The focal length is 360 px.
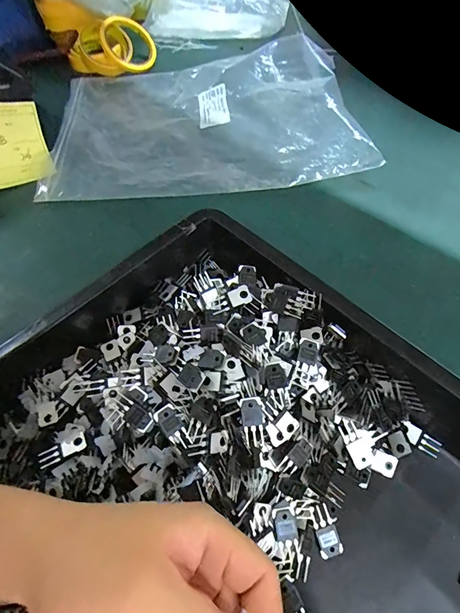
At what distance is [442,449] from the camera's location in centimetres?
29.4

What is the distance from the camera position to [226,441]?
0.264 meters

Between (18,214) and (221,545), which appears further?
(18,214)

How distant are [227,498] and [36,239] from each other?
14.51 inches

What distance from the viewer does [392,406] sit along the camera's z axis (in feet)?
0.952

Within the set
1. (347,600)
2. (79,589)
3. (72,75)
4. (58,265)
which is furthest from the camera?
(72,75)

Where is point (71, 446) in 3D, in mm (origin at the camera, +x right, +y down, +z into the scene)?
(-121, 106, 277)

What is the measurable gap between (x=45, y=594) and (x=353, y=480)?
21.9cm

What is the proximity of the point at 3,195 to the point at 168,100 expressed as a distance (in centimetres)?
30.1

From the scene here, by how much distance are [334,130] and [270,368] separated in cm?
39.1

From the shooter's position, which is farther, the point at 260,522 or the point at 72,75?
the point at 72,75

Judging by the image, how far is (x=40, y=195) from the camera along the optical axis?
1.547 ft

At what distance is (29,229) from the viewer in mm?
440

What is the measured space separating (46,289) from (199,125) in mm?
331

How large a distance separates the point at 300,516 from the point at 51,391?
218 millimetres

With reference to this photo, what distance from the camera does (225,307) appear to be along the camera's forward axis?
0.299 m

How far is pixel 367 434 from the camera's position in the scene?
0.291 m

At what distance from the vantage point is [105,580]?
14.6cm

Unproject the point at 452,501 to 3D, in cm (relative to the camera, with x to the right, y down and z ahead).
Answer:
(16.8, 14.7, 27.5)

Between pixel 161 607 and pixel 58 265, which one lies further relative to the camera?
pixel 58 265

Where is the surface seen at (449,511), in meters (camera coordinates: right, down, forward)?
(0.164, 0.153, 0.271)

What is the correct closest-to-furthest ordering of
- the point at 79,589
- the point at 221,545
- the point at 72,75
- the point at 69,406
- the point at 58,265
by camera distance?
the point at 79,589 < the point at 221,545 < the point at 69,406 < the point at 58,265 < the point at 72,75

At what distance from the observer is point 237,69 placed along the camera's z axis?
0.551 m
